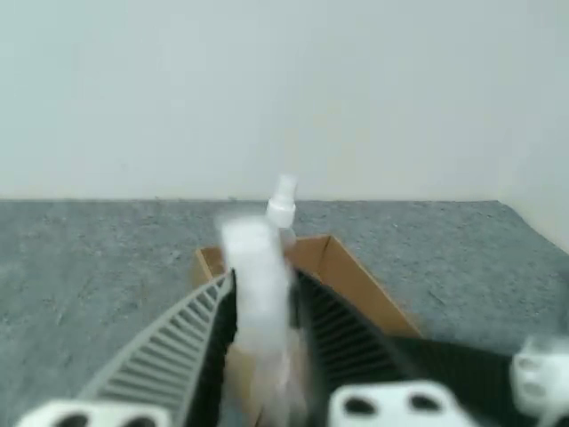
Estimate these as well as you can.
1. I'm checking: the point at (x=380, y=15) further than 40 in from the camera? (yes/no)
No.
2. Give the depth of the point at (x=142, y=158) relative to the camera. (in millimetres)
586 mm from the camera.
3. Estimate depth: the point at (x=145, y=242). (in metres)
The camera is 0.502 m from the point at (x=145, y=242).
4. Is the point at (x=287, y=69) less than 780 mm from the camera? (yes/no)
Yes.
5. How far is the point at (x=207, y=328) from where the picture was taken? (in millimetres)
Depth: 96 mm.
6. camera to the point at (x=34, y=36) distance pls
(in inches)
The camera is 17.7 in from the point at (x=34, y=36).
